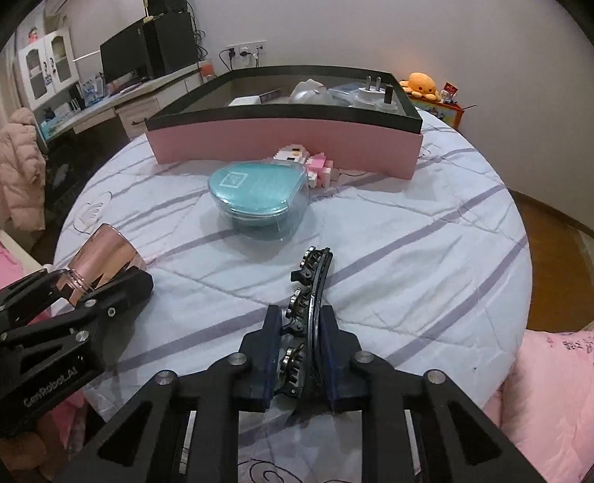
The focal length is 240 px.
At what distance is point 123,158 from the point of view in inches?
10.72

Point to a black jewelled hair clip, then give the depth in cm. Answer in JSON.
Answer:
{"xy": [309, 294], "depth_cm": 12.6}

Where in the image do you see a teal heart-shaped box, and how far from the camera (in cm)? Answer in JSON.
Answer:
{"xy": [258, 193], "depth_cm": 14.8}

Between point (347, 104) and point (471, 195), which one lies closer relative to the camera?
point (471, 195)

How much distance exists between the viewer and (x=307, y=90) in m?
0.242

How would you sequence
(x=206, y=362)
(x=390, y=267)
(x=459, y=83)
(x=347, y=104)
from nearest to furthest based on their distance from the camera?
(x=206, y=362), (x=390, y=267), (x=347, y=104), (x=459, y=83)

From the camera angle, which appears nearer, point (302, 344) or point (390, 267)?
point (302, 344)

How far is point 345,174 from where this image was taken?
0.660 ft

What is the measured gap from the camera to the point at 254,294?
132mm

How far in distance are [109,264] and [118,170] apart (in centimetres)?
22.3

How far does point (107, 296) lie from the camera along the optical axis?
0.096 m

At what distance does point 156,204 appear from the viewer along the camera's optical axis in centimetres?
19.1

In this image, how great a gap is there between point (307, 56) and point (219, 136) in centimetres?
123.3

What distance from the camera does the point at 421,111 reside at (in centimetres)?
32.1

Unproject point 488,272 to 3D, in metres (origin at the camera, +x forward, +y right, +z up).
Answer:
(0.129, 0.134, -0.020)

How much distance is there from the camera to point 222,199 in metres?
0.150

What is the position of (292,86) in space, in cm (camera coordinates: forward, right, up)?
(35.1, -0.8, 26.5)

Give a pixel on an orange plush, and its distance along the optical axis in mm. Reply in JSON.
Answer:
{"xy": [420, 83], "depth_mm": 847}

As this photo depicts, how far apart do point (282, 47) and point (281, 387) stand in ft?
4.782

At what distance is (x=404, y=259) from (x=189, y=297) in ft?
0.439

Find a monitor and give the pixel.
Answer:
(127, 60)
